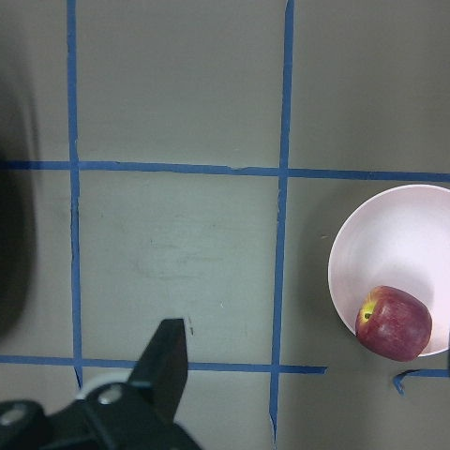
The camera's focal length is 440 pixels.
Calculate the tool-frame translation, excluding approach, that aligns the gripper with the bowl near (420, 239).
Right: 5.4 inches, down: 2.1 inches.
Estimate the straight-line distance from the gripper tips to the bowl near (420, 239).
About 14.9 inches.
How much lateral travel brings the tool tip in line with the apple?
Right: 3.7 inches.
